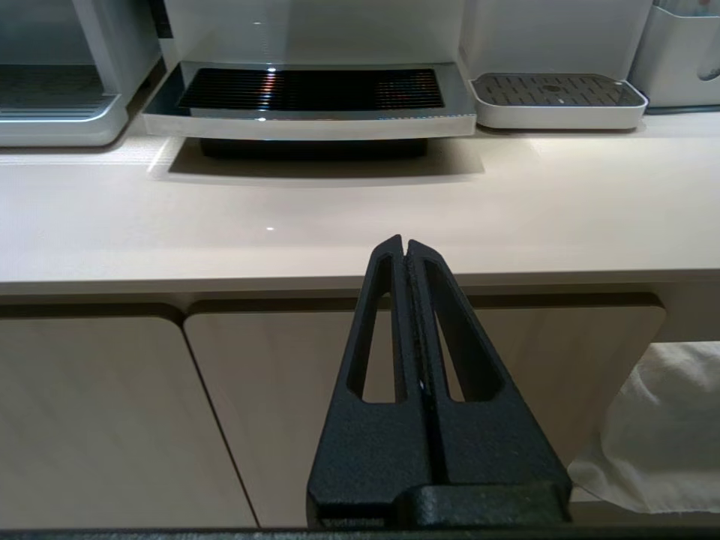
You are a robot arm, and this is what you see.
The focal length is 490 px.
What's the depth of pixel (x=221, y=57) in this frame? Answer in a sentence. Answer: In this image, the depth of pixel (x=221, y=57) is roughly 518 millimeters.
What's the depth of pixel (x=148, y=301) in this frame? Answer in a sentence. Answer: In this image, the depth of pixel (x=148, y=301) is roughly 389 millimeters.
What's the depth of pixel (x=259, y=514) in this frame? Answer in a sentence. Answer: In this image, the depth of pixel (x=259, y=514) is roughly 678 millimeters.
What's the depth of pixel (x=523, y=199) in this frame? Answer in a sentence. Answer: In this image, the depth of pixel (x=523, y=199) is roughly 445 millimeters.
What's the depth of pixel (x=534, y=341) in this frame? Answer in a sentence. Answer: In this image, the depth of pixel (x=534, y=341) is roughly 424 millimeters.
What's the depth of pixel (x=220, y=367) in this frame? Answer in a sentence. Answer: In this image, the depth of pixel (x=220, y=367) is roughly 437 millimeters.
